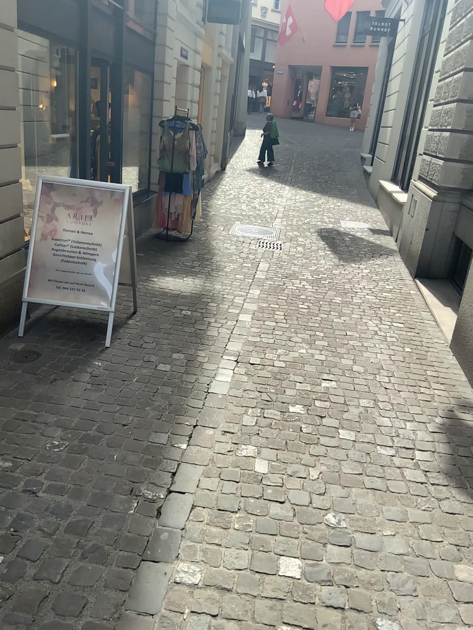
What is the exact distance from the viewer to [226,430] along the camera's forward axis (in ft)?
9.30

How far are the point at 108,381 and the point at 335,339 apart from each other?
6.23ft

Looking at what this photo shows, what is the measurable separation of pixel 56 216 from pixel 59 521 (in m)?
2.34

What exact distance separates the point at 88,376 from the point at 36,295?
33.6 inches

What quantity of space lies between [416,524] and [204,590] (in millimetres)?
996

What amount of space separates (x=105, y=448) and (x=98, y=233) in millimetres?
1748

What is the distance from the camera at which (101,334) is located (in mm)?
3838

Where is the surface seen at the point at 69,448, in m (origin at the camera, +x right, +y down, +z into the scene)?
(-0.80, 0.67, 2.52)

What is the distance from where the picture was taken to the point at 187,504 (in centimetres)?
225

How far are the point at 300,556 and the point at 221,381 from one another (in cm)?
148

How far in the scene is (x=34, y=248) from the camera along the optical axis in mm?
3719

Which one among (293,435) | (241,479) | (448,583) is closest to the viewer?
(448,583)

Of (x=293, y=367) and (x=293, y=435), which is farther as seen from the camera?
(x=293, y=367)

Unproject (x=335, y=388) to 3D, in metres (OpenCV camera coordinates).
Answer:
(0.65, 0.53, 3.43)

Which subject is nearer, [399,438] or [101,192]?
[399,438]

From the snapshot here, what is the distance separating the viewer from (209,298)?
4836mm

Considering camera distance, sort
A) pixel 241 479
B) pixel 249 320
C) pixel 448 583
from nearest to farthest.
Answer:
pixel 448 583
pixel 241 479
pixel 249 320

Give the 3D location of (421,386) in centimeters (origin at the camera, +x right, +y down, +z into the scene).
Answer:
(129, 54, 362)

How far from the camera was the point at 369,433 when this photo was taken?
2939mm

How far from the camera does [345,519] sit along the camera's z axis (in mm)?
2244

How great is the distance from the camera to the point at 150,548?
1.98m

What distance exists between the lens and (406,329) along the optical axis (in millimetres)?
4734

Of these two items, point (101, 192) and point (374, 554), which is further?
point (101, 192)
